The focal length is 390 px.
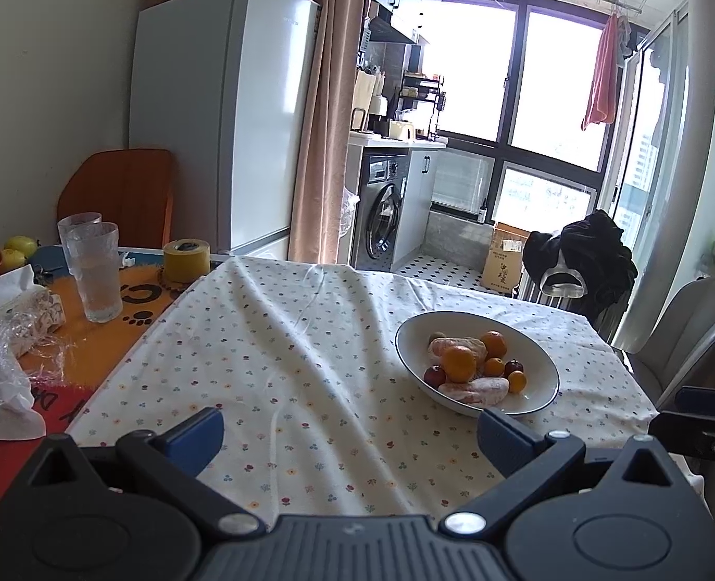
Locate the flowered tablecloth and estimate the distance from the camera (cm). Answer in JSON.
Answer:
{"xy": [274, 346], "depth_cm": 45.6}

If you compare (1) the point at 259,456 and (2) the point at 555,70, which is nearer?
(1) the point at 259,456

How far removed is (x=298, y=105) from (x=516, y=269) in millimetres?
1861

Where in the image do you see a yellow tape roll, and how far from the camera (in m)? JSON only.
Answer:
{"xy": [186, 260], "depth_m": 0.582}

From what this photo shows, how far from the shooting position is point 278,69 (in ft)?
3.455

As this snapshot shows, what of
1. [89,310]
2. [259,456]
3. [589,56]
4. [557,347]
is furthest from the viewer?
[589,56]

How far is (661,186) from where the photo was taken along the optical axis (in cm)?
124.2

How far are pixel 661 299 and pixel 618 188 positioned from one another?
1.195 m

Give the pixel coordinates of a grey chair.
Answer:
(695, 331)

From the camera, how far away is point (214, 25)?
0.878 m

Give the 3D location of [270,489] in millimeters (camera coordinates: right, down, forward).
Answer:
(-71, 161, 281)

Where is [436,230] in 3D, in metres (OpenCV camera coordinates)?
(0.631, -0.483, 3.038)

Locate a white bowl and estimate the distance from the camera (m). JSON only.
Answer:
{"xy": [539, 357], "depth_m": 0.458}

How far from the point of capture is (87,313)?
1.450 feet

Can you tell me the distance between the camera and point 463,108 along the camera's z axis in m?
2.716

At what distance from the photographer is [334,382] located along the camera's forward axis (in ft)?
1.339

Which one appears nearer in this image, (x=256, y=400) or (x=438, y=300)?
(x=256, y=400)

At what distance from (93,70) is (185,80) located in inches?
14.85

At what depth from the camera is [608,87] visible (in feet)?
5.226

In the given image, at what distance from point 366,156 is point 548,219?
5.640ft

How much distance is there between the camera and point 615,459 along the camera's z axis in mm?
69
